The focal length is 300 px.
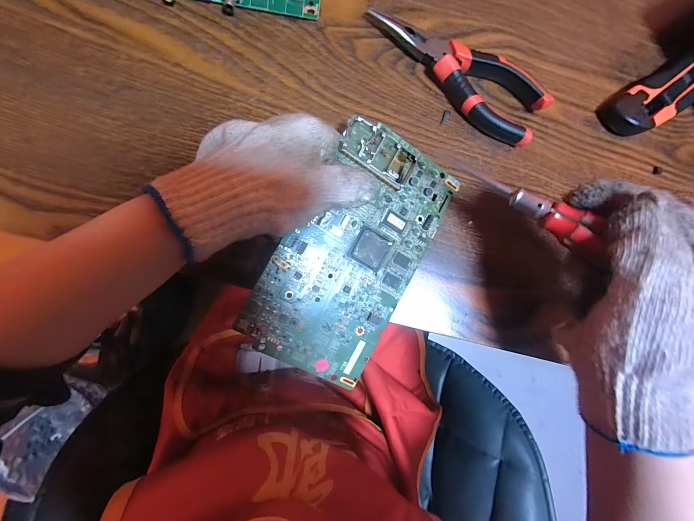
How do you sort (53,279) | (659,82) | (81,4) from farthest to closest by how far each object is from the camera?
(659,82) → (81,4) → (53,279)

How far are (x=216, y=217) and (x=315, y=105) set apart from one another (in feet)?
0.462

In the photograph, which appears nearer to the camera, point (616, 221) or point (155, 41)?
point (616, 221)

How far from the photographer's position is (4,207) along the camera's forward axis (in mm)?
213

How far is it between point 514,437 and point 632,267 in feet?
1.383

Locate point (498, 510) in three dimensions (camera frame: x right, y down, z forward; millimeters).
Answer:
(219, 362, 439)

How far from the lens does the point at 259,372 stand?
15.92 inches

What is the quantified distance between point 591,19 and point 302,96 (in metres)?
0.260

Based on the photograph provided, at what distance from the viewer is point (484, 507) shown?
17.74 inches

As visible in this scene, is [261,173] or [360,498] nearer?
[261,173]

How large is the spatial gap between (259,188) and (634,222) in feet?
0.627

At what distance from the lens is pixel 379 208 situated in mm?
232

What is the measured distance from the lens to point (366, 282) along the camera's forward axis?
233 mm

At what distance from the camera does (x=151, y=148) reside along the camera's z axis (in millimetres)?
226

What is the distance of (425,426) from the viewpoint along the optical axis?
0.406m

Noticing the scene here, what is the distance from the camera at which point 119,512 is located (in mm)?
181

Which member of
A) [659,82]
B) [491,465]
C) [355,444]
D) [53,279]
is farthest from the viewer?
[491,465]

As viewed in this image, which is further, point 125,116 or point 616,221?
point 125,116

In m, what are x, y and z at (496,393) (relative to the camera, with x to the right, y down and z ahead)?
(0.252, 0.224, 0.512)

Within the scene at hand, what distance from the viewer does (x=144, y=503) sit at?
7.50 inches

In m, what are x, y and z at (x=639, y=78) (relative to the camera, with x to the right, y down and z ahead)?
(0.257, -0.160, 0.267)

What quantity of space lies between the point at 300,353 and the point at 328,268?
0.066 m

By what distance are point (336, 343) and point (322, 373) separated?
0.025 m
